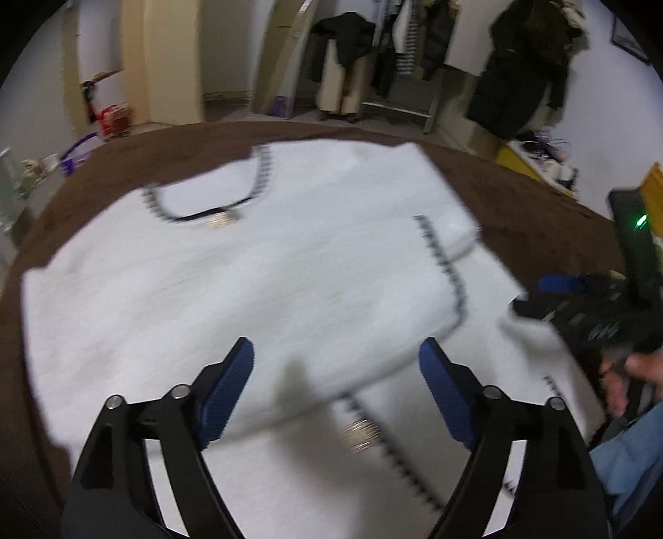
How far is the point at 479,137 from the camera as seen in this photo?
117.1 centimetres

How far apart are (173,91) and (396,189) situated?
1.78 metres

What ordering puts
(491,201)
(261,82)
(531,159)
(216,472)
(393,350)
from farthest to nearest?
1. (261,82)
2. (531,159)
3. (491,201)
4. (393,350)
5. (216,472)

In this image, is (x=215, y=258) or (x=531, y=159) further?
(x=531, y=159)

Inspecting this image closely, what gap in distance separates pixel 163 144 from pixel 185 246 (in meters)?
0.25

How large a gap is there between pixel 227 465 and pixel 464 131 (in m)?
1.83

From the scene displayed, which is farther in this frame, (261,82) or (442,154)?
(261,82)

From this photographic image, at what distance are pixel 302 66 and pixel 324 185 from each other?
159.3cm

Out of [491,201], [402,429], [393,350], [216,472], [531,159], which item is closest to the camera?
[216,472]

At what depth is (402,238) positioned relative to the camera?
224mm

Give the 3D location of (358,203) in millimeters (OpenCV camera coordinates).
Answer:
(27, -71, 243)

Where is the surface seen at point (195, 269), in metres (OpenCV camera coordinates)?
(-0.104, -0.005, 0.176)

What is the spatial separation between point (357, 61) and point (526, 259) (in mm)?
1492

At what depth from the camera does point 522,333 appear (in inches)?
7.54

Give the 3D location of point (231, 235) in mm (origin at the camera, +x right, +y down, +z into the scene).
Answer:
(-84, -33, 200)

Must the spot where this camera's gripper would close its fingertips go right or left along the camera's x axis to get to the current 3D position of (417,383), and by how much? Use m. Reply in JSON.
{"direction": "right", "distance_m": 0.059}

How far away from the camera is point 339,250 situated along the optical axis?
0.20m

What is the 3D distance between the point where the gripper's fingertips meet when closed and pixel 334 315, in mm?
46

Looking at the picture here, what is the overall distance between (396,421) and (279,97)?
72.62 inches

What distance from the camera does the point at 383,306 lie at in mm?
186

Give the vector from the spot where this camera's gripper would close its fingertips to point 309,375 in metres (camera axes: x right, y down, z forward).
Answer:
(-0.013, 0.028, 0.020)

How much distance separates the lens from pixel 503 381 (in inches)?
6.38

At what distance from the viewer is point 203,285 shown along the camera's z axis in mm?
169

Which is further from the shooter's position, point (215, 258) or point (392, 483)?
point (215, 258)

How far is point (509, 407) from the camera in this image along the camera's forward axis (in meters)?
0.06

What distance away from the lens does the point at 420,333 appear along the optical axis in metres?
0.18

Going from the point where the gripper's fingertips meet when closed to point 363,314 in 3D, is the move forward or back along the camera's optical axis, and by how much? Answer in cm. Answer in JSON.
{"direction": "forward", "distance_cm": 5.0}
